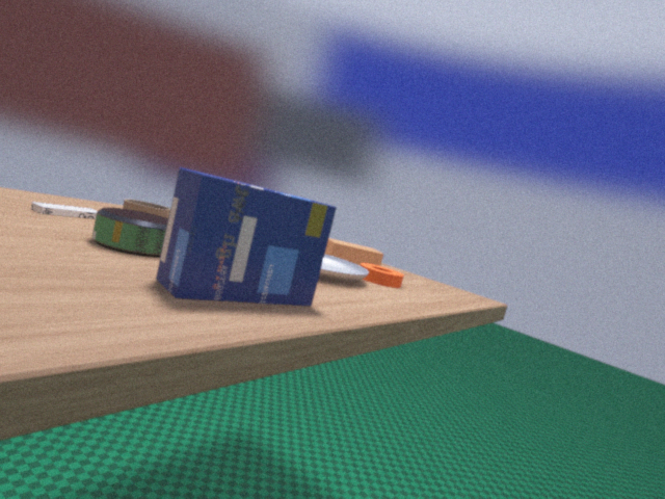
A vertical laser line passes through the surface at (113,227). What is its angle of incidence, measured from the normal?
Around 90 deg.
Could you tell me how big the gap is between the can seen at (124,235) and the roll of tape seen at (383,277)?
Around 272 millimeters.
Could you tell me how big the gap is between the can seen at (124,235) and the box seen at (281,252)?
Around 79 millimeters.
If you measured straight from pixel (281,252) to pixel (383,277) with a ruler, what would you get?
Around 287 millimeters.
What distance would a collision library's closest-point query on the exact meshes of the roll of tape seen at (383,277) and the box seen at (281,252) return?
Around 217 millimeters.
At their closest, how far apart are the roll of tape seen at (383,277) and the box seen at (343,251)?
Around 103 millimeters.
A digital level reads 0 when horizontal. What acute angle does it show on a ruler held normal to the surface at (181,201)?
Around 0 deg.
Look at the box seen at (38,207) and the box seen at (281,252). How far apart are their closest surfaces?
Around 258 millimeters.
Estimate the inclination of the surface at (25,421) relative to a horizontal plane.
Around 90 deg.
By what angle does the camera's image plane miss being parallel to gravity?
Around 6 deg.
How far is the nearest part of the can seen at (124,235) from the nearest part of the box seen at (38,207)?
Around 104 millimeters.
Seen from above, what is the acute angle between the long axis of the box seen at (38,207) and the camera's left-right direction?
Around 59 deg.
